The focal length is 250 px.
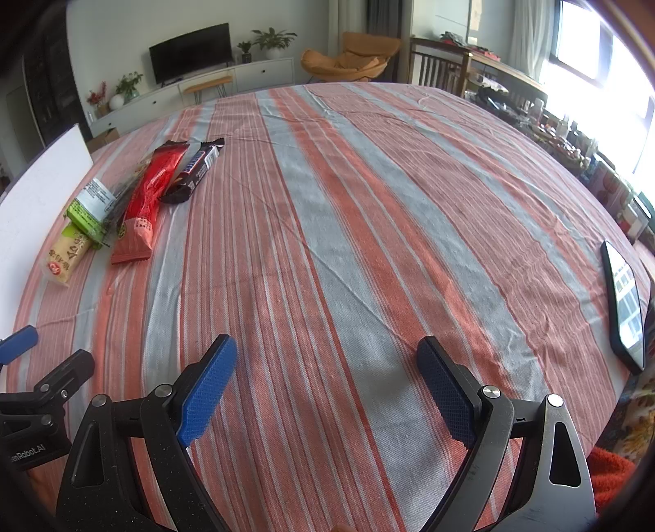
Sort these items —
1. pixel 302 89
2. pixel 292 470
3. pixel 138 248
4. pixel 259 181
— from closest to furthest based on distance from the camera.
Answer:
pixel 292 470
pixel 138 248
pixel 259 181
pixel 302 89

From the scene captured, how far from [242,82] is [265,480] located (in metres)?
2.845

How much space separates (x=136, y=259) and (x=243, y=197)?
9.9 centimetres

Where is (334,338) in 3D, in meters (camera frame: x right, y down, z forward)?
(0.005, 0.033, 0.121)

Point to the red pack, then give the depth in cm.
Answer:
[143, 204], 15.5 cm

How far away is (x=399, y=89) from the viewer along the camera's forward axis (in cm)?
44.9

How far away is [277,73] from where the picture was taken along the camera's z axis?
198.4 centimetres

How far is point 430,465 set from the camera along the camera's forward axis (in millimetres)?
80

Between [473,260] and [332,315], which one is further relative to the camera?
[473,260]

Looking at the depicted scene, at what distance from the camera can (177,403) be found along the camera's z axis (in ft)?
0.205

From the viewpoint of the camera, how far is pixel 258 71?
1901 mm

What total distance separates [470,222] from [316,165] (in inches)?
5.61

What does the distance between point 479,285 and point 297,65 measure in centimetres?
284.8

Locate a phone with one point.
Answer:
(623, 303)

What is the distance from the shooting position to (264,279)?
143mm

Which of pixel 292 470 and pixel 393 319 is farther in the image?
pixel 393 319

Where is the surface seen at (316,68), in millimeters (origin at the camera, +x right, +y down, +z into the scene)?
(-57, -1480, 1407)

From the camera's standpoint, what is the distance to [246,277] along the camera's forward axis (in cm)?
14.4

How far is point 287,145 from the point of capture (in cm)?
24.7
